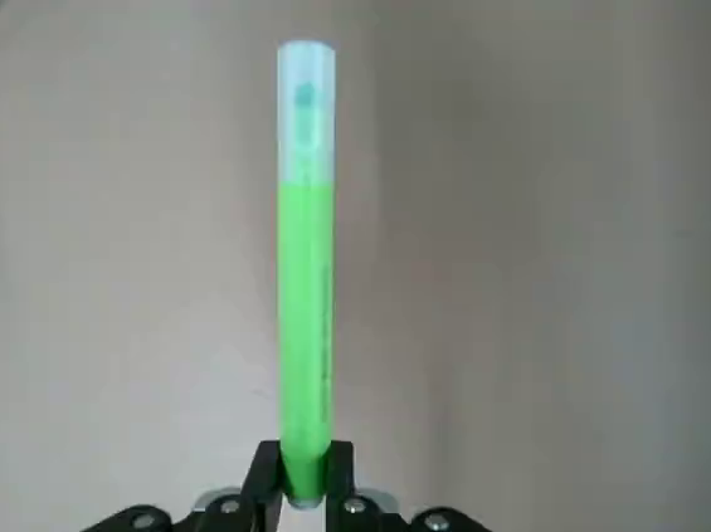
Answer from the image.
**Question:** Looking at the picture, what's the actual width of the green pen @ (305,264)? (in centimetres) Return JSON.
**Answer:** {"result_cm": 1.6}

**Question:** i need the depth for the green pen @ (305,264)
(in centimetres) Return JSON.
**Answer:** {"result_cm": 13.2}

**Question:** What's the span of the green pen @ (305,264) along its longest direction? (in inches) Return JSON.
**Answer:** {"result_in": 5.0}

